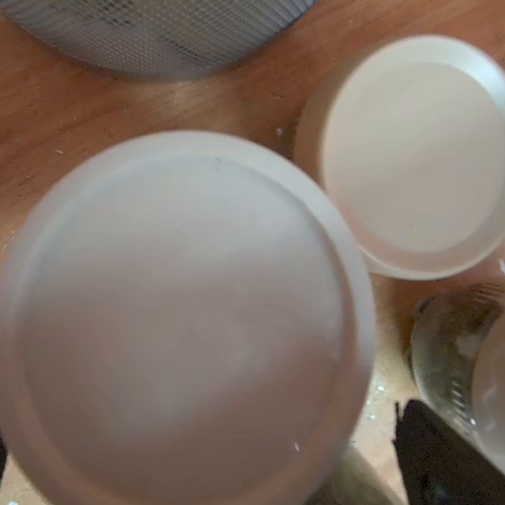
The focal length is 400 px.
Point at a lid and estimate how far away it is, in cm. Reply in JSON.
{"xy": [425, 140], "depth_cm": 13.9}
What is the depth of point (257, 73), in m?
0.22
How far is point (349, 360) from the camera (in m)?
0.08
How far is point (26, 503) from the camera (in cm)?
19.5
